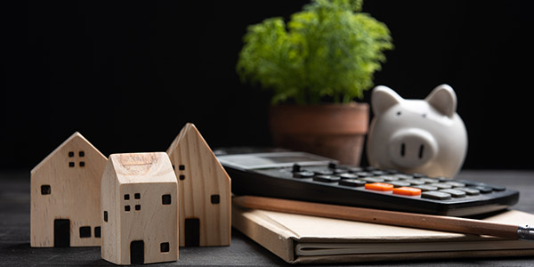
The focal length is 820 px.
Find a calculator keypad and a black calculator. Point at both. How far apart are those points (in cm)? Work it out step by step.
Calculator keypad: at (396, 182), depth ≈ 49.9 cm
Black calculator: at (357, 183), depth ≈ 48.0 cm
Difference across the image ≈ 2.6 cm
Depth difference = 49.9 − 48.0 = 1.9 cm
Straight-line distance = √(difference across the image² + depth difference²) = √(2.6² + 1.9²) = 3.2 cm
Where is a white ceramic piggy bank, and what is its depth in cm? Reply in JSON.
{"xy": [416, 133], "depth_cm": 58.2}
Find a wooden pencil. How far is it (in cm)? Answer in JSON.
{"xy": [390, 217], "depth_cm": 45.6}
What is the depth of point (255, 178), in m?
0.516
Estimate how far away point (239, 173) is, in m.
0.528
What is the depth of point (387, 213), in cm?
45.8
